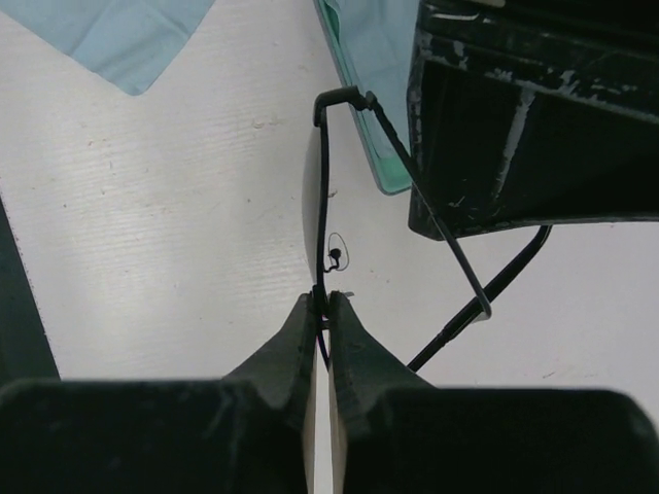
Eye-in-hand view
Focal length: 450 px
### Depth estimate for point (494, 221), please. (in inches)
Approximately 5.1 inches

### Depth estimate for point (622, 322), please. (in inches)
Approximately 15.8 inches

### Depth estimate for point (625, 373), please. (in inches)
Approximately 16.4 inches

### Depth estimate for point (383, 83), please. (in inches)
Approximately 12.8 inches

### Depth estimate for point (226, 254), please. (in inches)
Approximately 13.5 inches

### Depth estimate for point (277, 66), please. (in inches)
Approximately 12.5 inches

